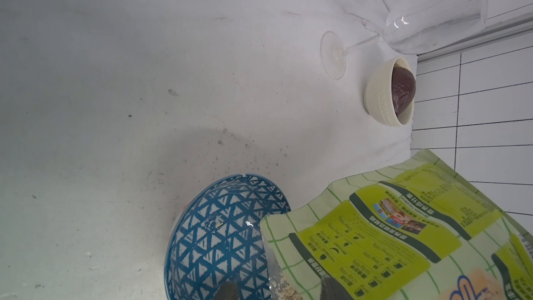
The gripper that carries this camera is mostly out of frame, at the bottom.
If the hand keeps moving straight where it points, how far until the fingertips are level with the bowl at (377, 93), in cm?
~32.0 cm
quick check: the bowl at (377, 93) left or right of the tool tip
right
